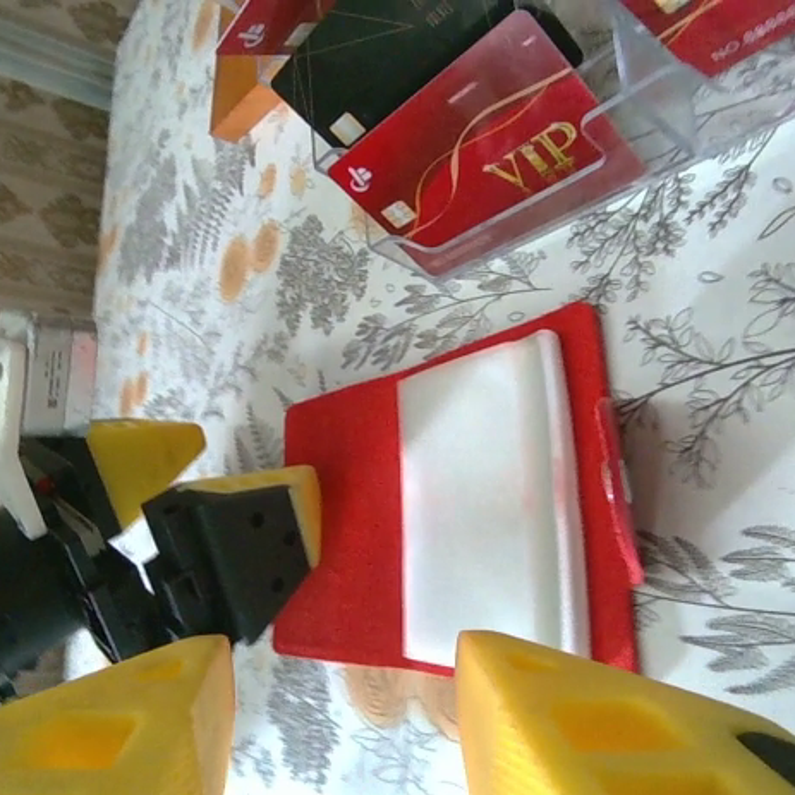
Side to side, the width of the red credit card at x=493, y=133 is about 5.3 cm.
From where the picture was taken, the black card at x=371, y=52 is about 19.3 cm away.
